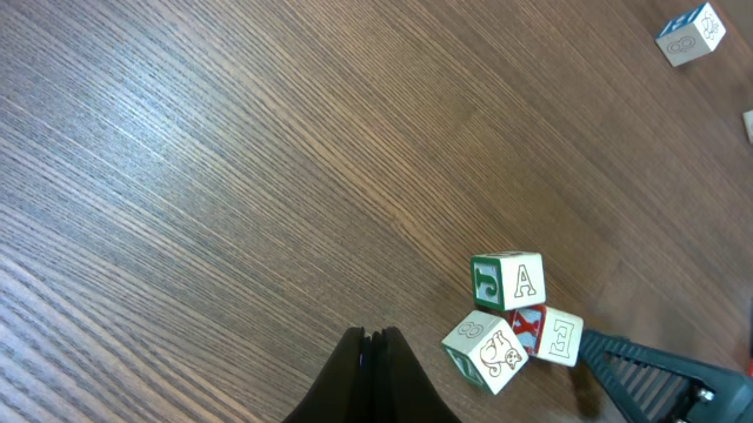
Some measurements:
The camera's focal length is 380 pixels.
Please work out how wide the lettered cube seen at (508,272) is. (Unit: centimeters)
4.1 cm
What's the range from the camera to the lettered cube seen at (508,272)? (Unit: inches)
8.5 in
